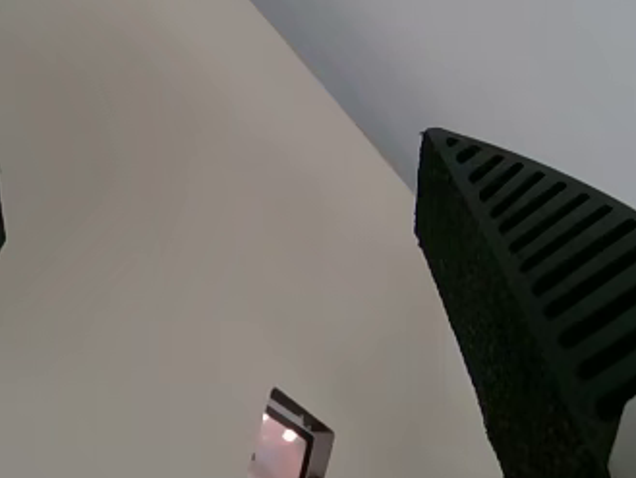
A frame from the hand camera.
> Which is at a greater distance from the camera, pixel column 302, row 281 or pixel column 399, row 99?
pixel column 399, row 99
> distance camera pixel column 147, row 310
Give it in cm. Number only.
37.7
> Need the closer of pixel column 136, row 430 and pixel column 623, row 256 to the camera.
pixel column 623, row 256
